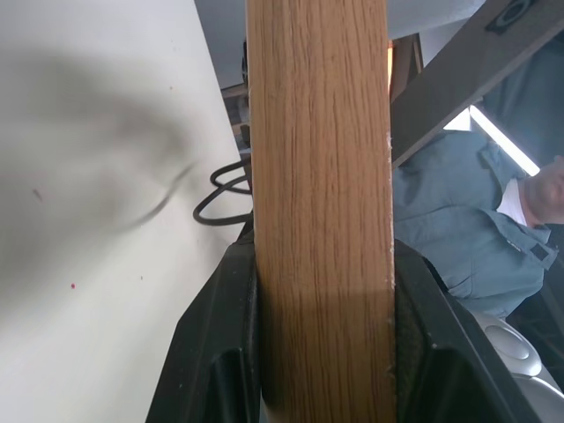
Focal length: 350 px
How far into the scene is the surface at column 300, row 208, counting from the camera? about 6.9 cm
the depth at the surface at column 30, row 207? about 18.5 cm
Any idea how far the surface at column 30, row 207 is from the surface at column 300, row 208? about 18.1 cm
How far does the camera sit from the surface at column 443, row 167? about 88.4 cm
